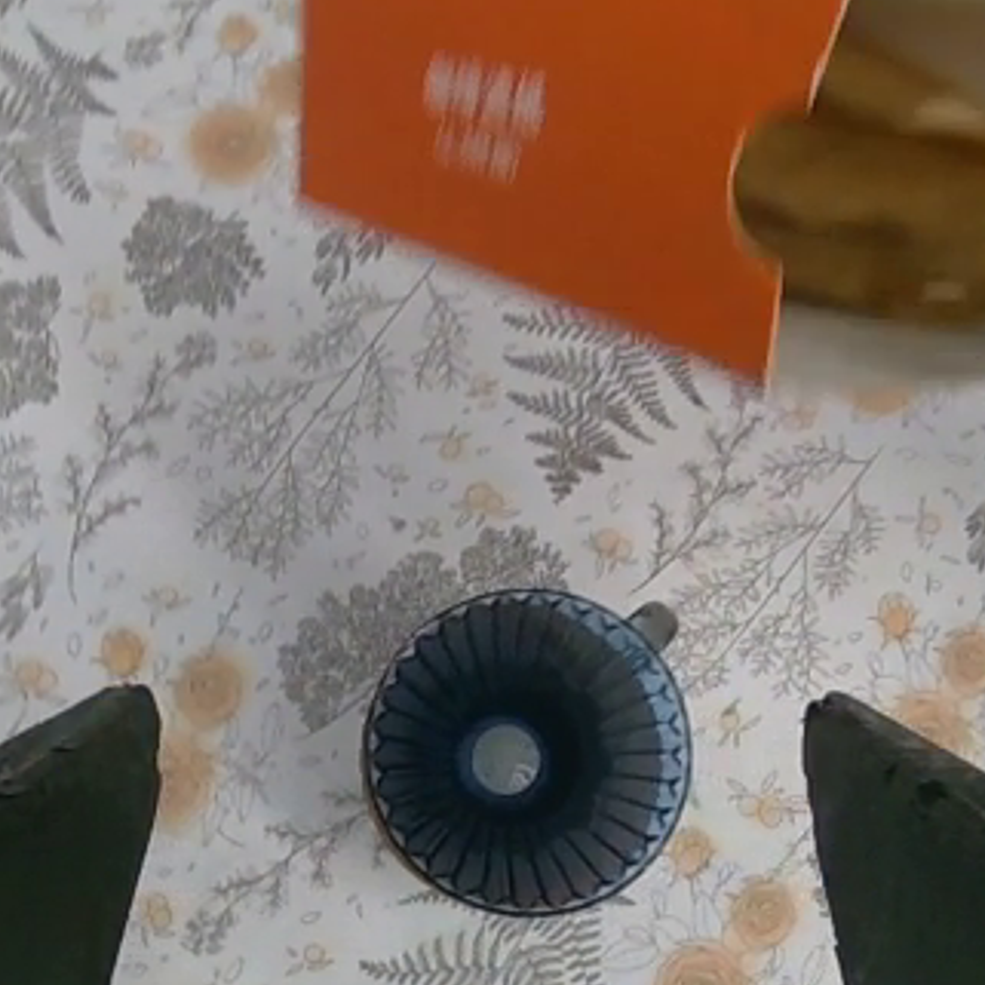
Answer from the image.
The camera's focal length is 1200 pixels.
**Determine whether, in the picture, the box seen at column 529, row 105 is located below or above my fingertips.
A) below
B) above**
B

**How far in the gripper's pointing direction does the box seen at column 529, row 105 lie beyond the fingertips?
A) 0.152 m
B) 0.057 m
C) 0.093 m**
C

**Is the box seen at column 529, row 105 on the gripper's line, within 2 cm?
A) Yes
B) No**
B

